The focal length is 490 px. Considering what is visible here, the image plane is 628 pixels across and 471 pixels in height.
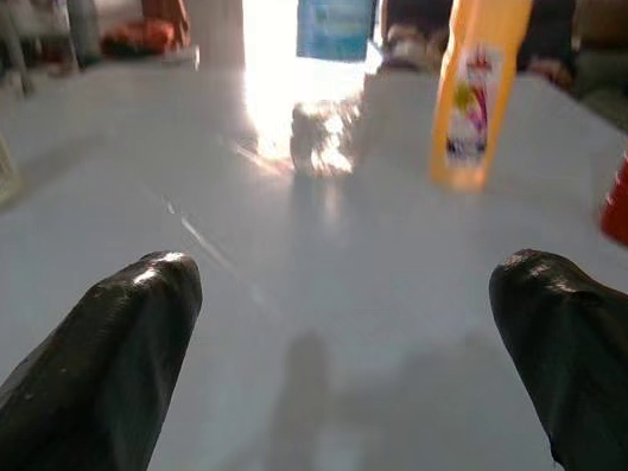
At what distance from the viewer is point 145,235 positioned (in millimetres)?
343

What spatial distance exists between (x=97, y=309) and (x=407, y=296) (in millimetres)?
231

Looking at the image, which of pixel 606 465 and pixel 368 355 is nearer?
pixel 606 465

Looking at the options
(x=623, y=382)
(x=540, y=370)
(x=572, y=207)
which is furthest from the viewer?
(x=572, y=207)

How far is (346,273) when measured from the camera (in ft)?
0.999

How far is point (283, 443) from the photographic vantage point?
19.7 centimetres

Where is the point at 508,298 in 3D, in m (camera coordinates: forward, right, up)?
(0.094, 0.038, -0.012)

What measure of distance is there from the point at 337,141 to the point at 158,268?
1.125 feet

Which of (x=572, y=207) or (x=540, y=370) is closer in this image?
(x=540, y=370)

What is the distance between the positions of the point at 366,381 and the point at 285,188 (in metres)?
0.228

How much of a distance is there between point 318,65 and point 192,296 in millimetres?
322

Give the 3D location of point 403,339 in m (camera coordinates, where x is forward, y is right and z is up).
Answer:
(0.251, 0.047, -0.055)

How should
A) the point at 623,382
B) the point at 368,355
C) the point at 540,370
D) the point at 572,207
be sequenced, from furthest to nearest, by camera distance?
1. the point at 572,207
2. the point at 368,355
3. the point at 540,370
4. the point at 623,382

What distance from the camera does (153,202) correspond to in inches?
15.41

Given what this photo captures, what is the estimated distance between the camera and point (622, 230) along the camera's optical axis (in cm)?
33.4

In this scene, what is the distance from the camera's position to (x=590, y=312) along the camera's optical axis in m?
0.071

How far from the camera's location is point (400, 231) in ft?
1.159

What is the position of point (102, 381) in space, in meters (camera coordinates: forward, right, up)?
(0.061, -0.027, -0.019)

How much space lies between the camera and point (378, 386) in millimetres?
224

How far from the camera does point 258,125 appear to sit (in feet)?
1.878

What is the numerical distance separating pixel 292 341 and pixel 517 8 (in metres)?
0.275

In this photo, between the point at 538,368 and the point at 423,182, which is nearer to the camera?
the point at 538,368

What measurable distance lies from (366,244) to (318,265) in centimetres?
4.3
